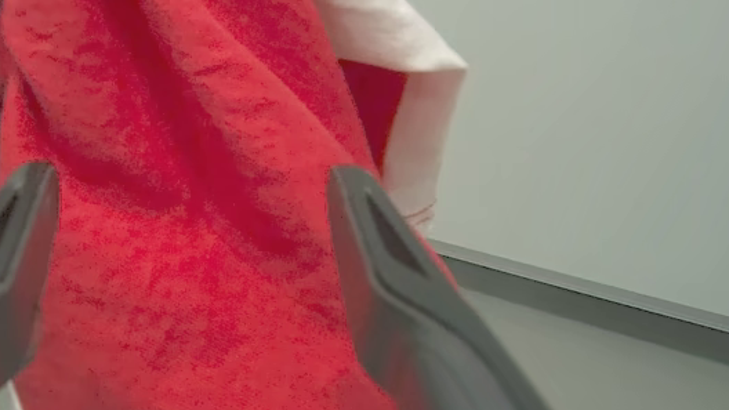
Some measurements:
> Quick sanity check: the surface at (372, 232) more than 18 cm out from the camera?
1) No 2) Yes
1
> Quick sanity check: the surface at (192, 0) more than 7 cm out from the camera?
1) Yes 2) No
1
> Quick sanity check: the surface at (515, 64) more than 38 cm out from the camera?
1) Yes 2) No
1
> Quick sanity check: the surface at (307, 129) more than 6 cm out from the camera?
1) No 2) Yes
2
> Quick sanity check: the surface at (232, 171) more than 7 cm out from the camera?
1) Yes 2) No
1
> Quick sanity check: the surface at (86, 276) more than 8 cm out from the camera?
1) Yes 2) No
1
